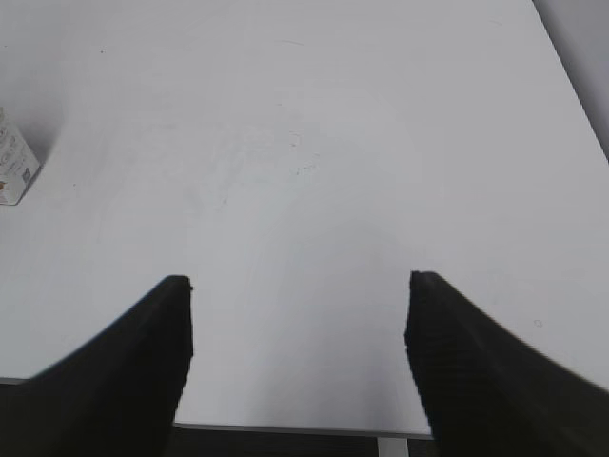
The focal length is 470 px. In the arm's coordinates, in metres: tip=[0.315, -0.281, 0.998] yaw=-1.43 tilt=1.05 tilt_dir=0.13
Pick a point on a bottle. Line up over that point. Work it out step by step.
Bottle: at (11, 167)
Going straight down, the gripper lands at: (288, 455)
Offset right in the image ≈ -0.235 m
Offset up in the image ≈ 0.220 m
Image right, in the arm's axes = (cos(yaw), sin(yaw)) = (cos(-1.43), sin(-1.43)) = (0.140, -0.990)
Image up, in the arm's axes = (-sin(yaw), cos(yaw)) = (0.990, 0.140)
Move = offset right × image right + offset up × image up = -0.235 × (0.140, -0.990) + 0.220 × (0.990, 0.140) = (0.185, 0.263) m
Goal = tip + move = (0.315, -0.281) + (0.185, 0.263) = (0.500, -0.018) m
Length of the move = √(0.185² + 0.263²) = 0.322 m
Already lined up (within 0.02 m)? 0.322 ≥ 0.02, so no
